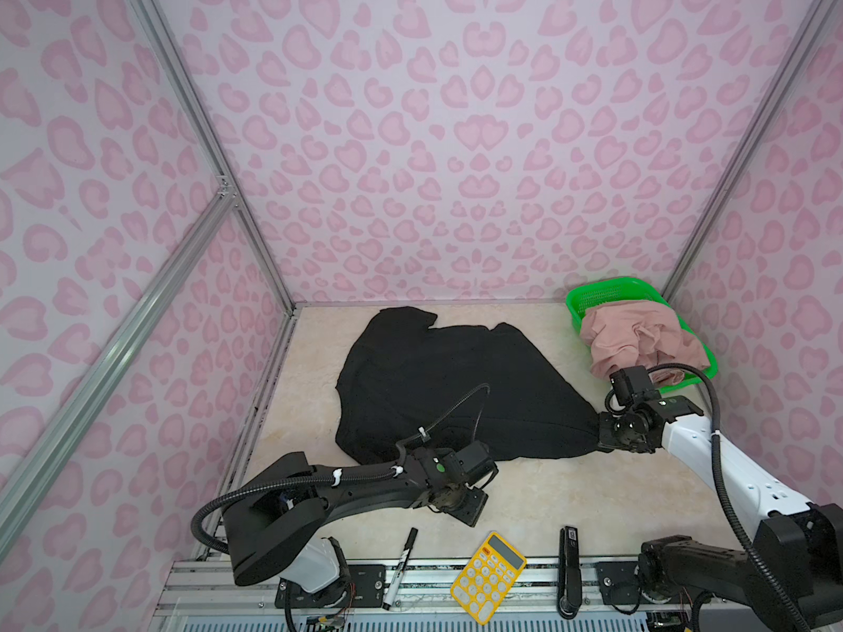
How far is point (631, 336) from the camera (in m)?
0.905
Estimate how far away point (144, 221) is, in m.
0.721
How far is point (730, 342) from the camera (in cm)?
99.3
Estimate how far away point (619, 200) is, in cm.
101.2
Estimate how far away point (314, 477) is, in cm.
46.7
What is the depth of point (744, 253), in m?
0.936
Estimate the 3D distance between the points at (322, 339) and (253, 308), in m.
0.200
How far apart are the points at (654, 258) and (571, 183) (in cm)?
36.8
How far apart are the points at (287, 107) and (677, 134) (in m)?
0.859
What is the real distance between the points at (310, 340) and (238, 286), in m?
0.237
